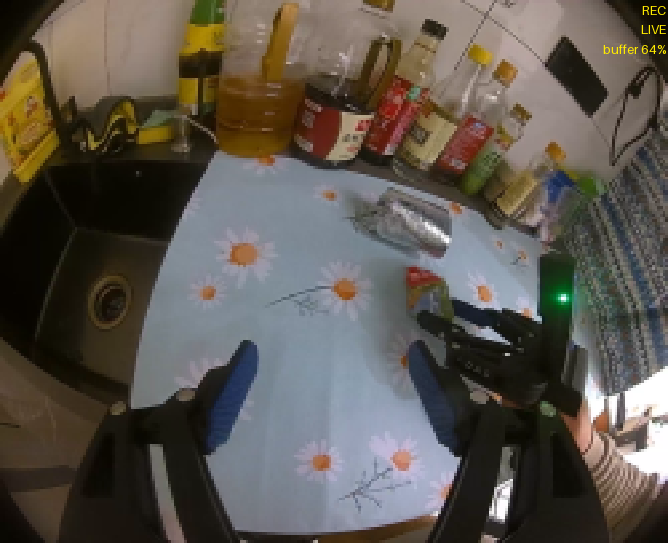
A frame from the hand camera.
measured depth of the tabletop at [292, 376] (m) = 0.20
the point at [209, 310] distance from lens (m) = 0.21
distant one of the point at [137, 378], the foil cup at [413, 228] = foil cup at [413, 228]
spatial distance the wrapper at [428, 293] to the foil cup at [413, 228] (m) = 0.07
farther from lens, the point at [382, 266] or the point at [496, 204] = point at [496, 204]
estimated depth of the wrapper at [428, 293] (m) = 0.26
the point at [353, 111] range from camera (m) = 0.26
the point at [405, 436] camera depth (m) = 0.20
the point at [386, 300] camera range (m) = 0.26
